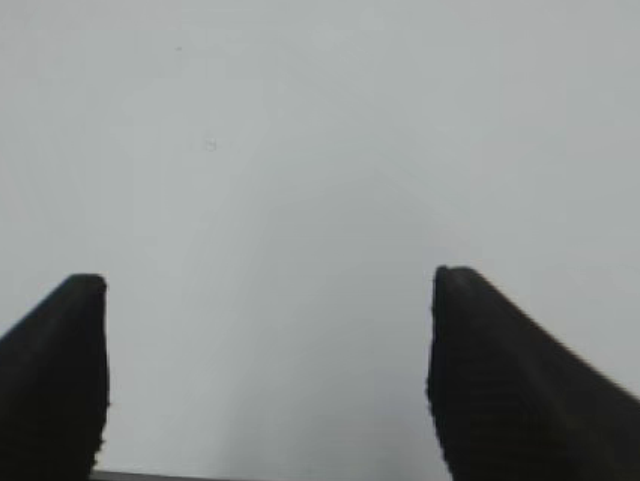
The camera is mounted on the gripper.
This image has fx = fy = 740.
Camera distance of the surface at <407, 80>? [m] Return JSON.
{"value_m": 0.460}
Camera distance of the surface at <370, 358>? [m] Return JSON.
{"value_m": 0.361}
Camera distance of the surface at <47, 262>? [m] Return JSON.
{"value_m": 0.375}
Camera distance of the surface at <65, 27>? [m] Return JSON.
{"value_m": 0.466}
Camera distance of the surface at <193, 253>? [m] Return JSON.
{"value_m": 0.384}
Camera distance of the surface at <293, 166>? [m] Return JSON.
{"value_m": 0.419}
